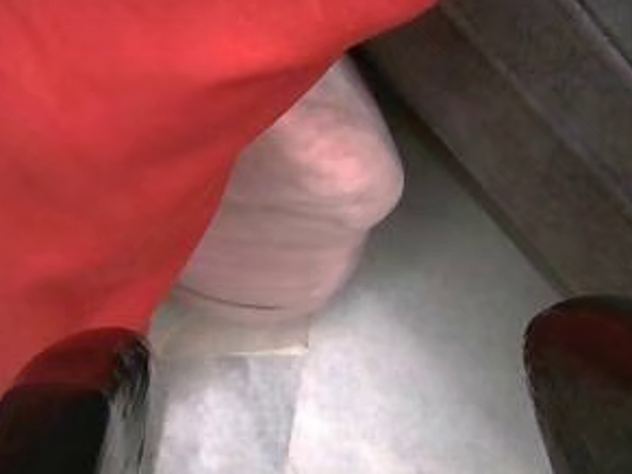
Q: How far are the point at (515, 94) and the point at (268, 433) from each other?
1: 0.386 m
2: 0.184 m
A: 1
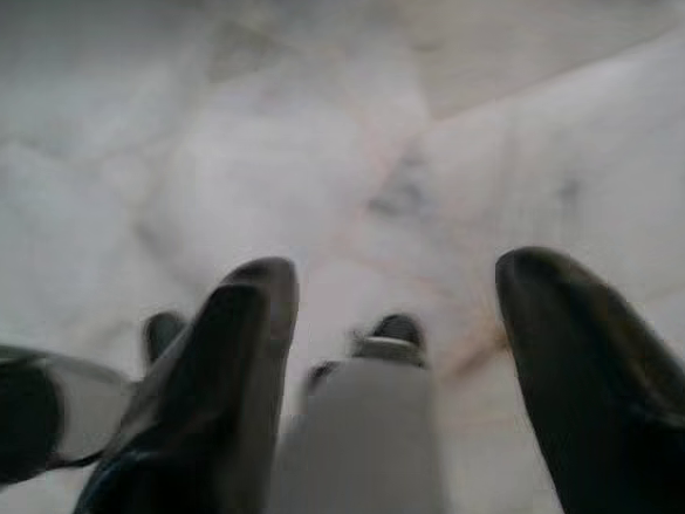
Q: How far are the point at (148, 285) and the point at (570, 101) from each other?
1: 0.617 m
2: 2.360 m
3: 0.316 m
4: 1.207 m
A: 1
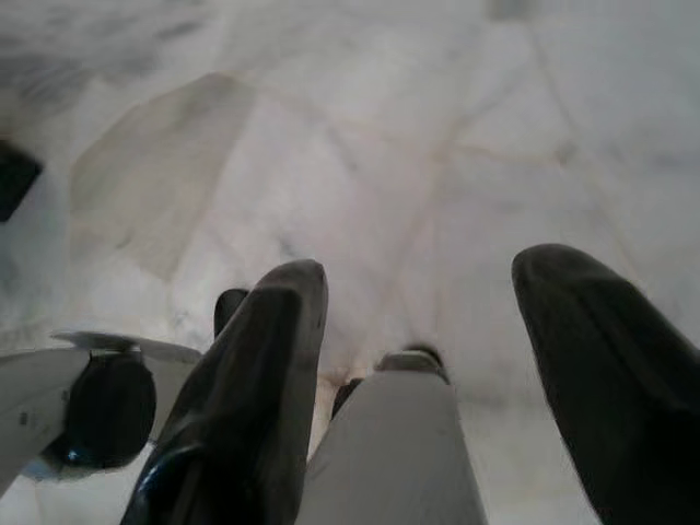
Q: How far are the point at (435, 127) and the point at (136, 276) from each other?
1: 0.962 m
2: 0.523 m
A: 2
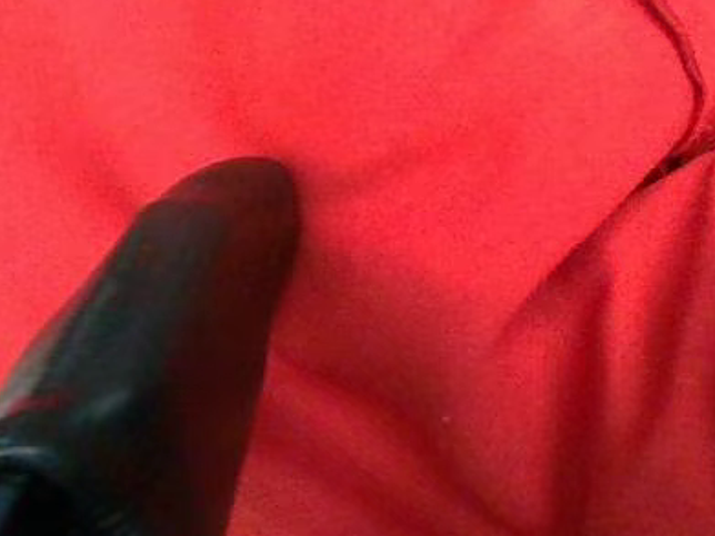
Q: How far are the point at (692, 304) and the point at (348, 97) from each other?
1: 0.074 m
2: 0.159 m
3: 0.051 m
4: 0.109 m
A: 3
